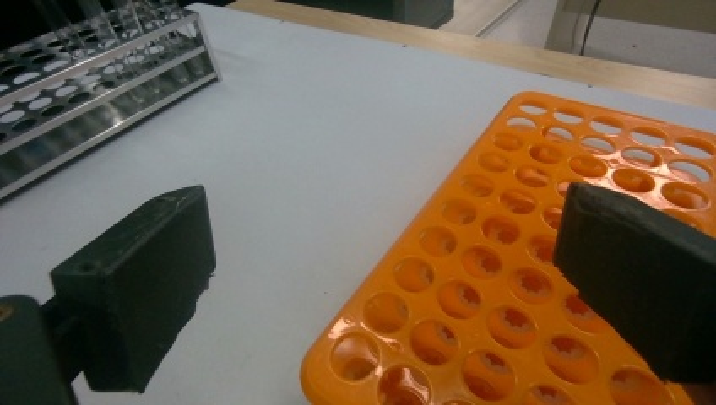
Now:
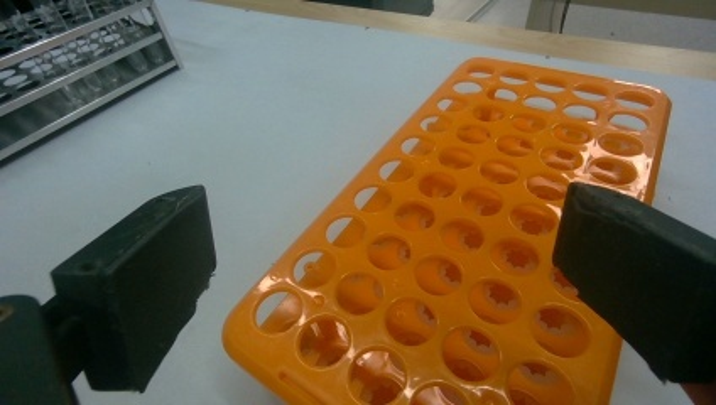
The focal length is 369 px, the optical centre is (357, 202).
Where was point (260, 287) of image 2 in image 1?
[335, 331]
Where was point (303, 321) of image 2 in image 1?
[381, 369]
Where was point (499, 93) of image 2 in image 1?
[554, 132]
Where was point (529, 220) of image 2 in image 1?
hidden
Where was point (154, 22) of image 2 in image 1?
[197, 34]
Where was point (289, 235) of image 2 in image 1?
[340, 264]
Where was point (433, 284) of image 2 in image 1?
[506, 336]
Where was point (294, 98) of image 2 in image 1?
[336, 118]
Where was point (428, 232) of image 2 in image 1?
[496, 280]
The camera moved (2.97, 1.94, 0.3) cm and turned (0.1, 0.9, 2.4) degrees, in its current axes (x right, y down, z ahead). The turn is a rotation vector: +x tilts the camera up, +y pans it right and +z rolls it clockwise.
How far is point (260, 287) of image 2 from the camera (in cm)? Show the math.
In image 1: (335, 331)
Lens distortion: small
Corrected for the turn = (335, 331) rotated by (-0.1, -0.9, -2.4) degrees = (335, 333)
Disparity in x = 335 - 260 = 75 px
Pixels from centre = 335 - 357 = -22 px
Depth = (focal length * move right - pixels from centre * move ahead) / disparity = (369 * 2.97 - (-22) * 0.3) / 75 = (1095.93 - (-6.6)) / 75 = 1102.53 / 75 = 14.7 cm
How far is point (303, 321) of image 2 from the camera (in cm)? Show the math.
In image 1: (381, 369)
Lens distortion: small
Corrected for the turn = (381, 369) rotated by (-0.1, -0.9, -2.4) degrees = (382, 369)
Disparity in x = 382 - 303 = 79 px
Pixels from centre = 382 - 357 = 25 px
Depth = (focal length * move right - pixels from centre * move ahead) / disparity = (369 * 2.97 - 25 * 0.3) / 79 = (1095.93 - 7.5) / 79 = 1088.43 / 79 = 13.8 cm
